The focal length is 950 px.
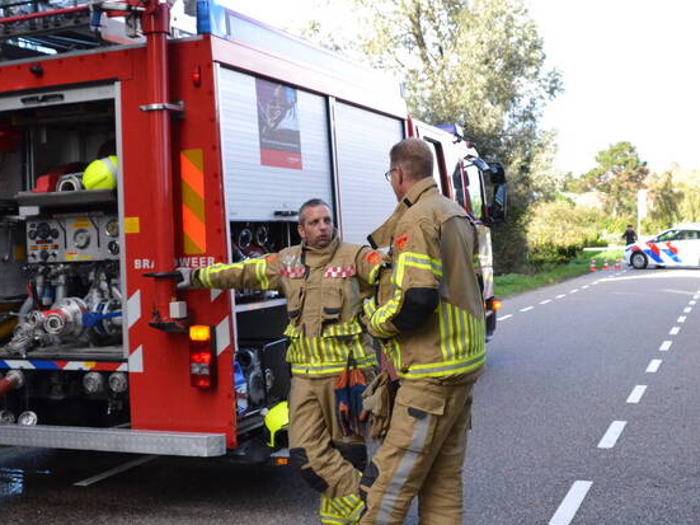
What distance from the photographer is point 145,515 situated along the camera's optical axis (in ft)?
19.1

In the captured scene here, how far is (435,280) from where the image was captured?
3.92 metres

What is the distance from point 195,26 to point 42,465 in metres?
3.47

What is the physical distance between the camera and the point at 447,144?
10750 millimetres

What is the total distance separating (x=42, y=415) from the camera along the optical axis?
20.4ft

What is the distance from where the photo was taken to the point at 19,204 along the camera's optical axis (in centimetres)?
626

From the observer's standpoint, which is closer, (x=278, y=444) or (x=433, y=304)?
(x=433, y=304)

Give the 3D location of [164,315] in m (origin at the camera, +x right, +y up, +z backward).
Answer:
(-1.07, -0.31, -5.50)

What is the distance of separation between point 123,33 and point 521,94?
24580 mm

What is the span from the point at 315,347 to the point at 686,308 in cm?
1581

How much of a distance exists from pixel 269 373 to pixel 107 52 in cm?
225

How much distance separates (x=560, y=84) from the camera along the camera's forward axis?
97.7 feet

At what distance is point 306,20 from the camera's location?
29732mm

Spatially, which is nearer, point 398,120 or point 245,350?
point 245,350

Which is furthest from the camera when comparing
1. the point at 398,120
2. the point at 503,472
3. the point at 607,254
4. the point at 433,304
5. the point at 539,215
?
the point at 607,254

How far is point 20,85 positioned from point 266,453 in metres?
2.73

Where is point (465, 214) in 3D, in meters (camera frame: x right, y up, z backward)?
(0.51, 0.21, -4.21)

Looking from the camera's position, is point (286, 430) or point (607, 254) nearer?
point (286, 430)

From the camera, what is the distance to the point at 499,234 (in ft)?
99.9

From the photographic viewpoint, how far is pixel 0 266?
6357 mm

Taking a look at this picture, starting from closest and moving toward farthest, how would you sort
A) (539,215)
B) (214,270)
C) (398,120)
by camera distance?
(214,270) < (398,120) < (539,215)

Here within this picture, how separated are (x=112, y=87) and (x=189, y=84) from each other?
52 cm

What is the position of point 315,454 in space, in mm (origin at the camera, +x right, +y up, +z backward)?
(-178, -996, -4959)
